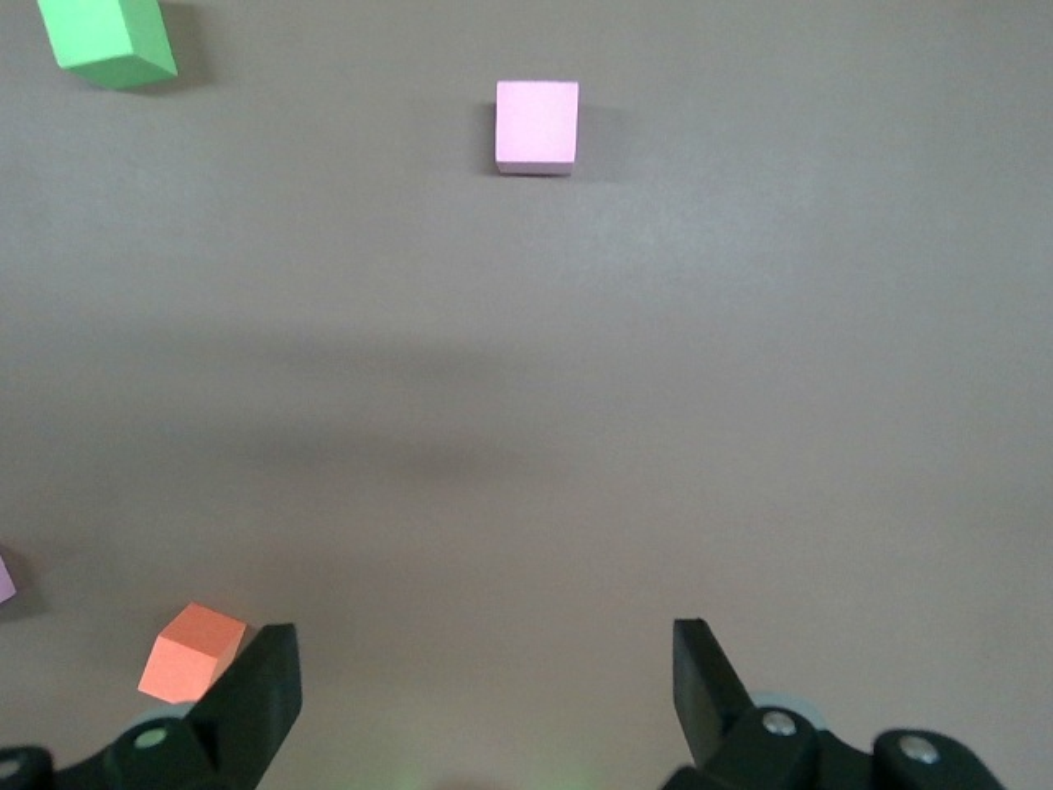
Consider two statements: the orange block at [194, 649] is to the right of the pink block at [535, 140], and the orange block at [194, 649] is to the left of the pink block at [535, 140]. Which statement fails, the second claim or the first claim?
1) the second claim
2) the first claim
Answer:
2
Would light from a torch held at the pink block at [535, 140] have to travel left or right across the picture to reach the green block at [111, 41]?
1) left
2) right
Answer:
1
Picture a shutter sliding down over the image from the top. Which gets covered first: the orange block at [194, 649] or the pink block at [535, 140]?
1) the orange block
2) the pink block
Answer:
2
